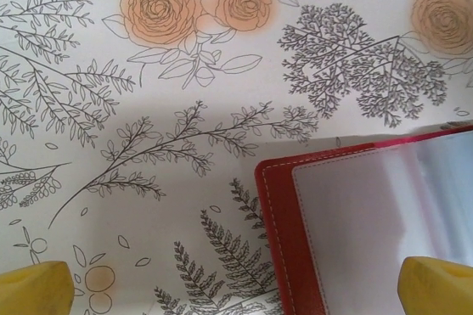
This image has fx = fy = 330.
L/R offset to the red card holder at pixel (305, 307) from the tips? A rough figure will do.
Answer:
Estimate: 1 inch to the right.
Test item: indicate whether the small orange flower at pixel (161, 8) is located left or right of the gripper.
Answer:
It's left for the small orange flower at pixel (161, 8).
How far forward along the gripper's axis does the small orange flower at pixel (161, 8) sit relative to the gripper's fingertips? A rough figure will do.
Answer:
4 inches along the approach axis.
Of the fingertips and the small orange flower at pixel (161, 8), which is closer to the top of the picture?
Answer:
The small orange flower at pixel (161, 8) is closer to the top edge than the fingertips.
